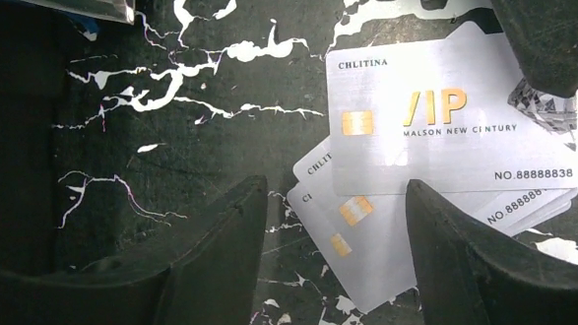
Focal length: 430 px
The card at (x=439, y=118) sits 151 millimeters from the camera.
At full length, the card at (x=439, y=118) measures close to 84 millimeters.
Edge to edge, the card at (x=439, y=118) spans 54 millimeters.
